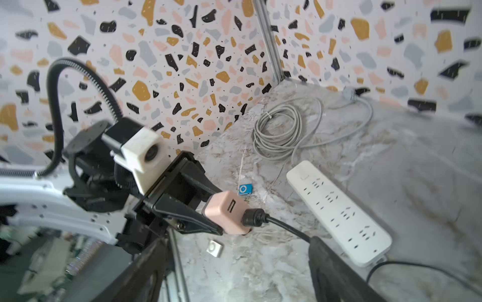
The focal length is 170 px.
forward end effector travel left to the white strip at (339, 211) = 0.203m
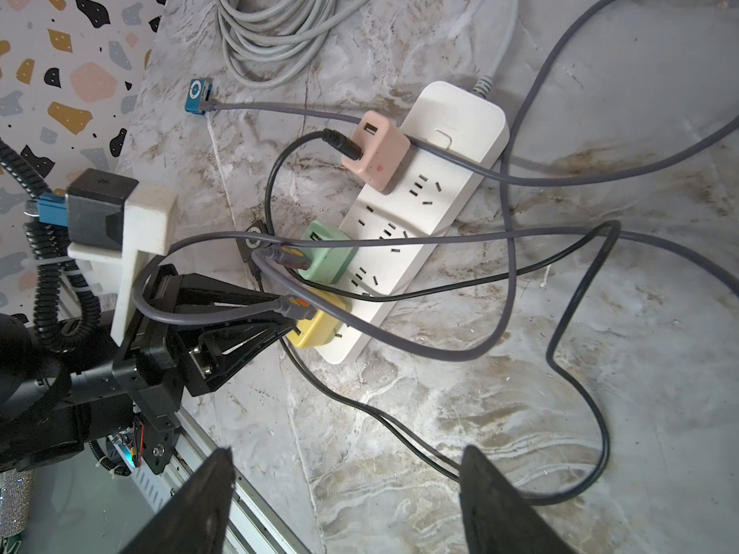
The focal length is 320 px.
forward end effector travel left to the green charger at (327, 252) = 0.160m
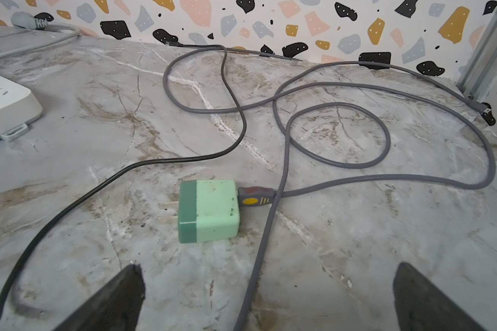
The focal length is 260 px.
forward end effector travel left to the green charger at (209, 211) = 0.083m
